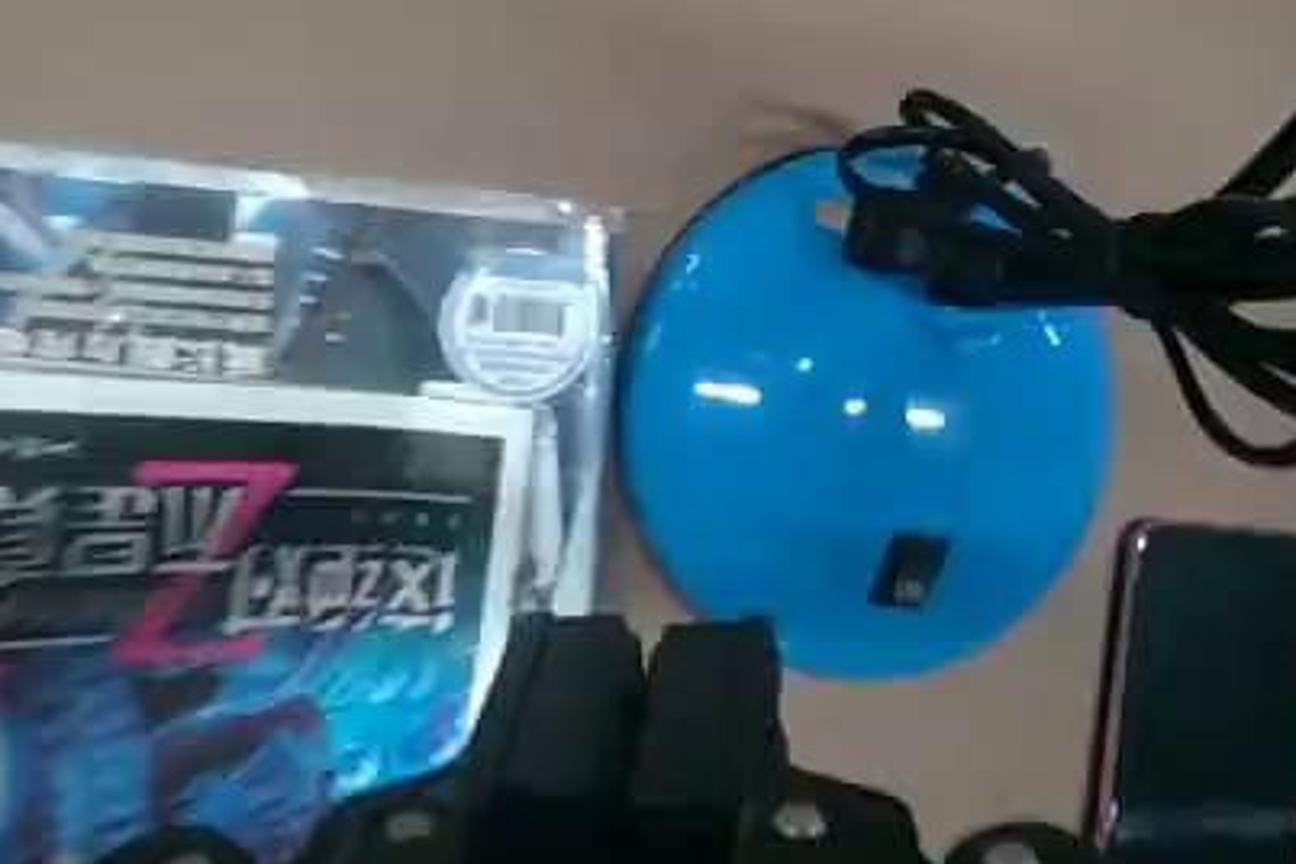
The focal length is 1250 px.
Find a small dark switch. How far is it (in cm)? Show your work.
Pixel: (907, 572)
Opposite edges: (894, 608), (923, 536)
Apparent span = sqrt((923 - 894)^2 + (608 - 536)^2) = 78 px
True span: about 1.9 cm
Depth = focal length * true span / apparent span = 1250 * 1.9 / 78 = 30.4 cm
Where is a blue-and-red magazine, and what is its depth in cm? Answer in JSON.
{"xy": [101, 472], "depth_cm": 23.8}
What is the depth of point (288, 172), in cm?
28.1
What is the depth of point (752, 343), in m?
0.30
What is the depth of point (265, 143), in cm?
28.0
